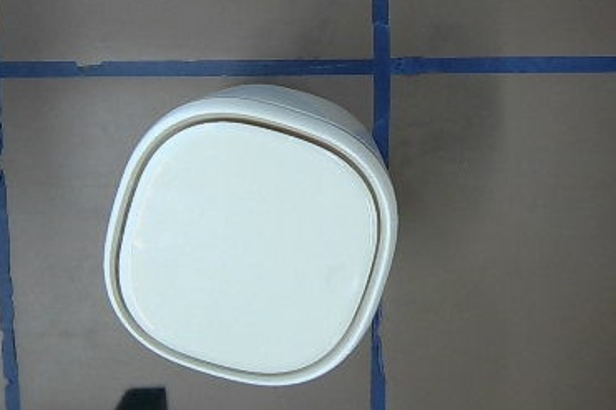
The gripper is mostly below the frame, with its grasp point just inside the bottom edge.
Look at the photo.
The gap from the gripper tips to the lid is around 201 millimeters.
